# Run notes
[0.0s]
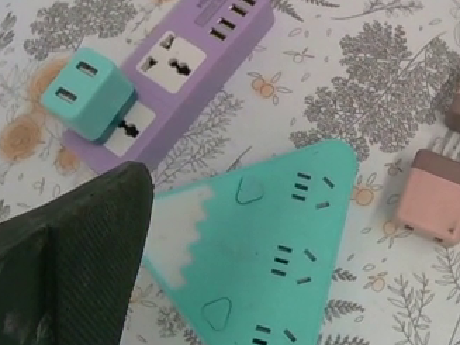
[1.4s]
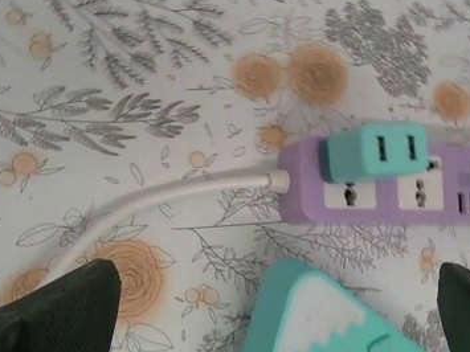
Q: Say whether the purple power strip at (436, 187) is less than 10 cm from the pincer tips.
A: no
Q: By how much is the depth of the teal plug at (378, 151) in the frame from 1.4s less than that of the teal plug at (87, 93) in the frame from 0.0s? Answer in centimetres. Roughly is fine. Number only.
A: 4
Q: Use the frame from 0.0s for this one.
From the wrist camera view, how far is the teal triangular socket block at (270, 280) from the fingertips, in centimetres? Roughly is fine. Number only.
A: 16
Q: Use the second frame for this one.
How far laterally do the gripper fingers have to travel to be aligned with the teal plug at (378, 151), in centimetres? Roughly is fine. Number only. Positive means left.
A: -5
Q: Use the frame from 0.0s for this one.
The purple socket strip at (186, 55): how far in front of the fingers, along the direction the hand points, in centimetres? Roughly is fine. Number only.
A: 17
